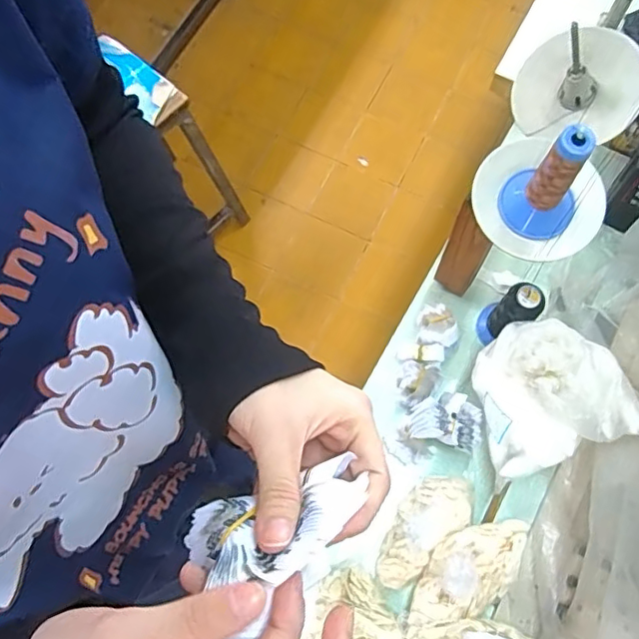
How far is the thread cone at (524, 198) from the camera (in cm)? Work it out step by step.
Edges: (575, 124), (537, 241)
Physical span ~ 10.6 cm
Apparent span = sqrt((575 - 537)**2 + (241 - 124)**2) = 123 px
Focal length ~ 570 px
Distance = focal length * physical span / apparent span = 570 * 10.6 / 123 = 49.1 cm
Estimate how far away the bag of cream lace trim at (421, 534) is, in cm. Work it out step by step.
Edges: (467, 481), (376, 575)
Physical span ~ 14.7 cm
Apparent span = sqrt((467 - 376)**2 + (575 - 481)**2) = 131 px
Distance = focal length * physical span / apparent span = 570 * 14.7 / 131 = 64.0 cm
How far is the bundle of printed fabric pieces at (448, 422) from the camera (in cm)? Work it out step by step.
Edges: (405, 424), (482, 423)
Physical span ~ 9.0 cm
Apparent span = sqrt((482 - 405)**2 + (424 - 423)**2) = 77 px
Distance = focal length * physical span / apparent span = 570 * 9.0 / 77 = 66.6 cm
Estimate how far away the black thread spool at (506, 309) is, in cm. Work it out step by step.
Edges: (475, 329), (544, 294)
Physical span ~ 9.3 cm
Apparent span = sqrt((544 - 475)**2 + (329 - 294)**2) = 77 px
Distance = focal length * physical span / apparent span = 570 * 9.3 / 77 = 68.8 cm
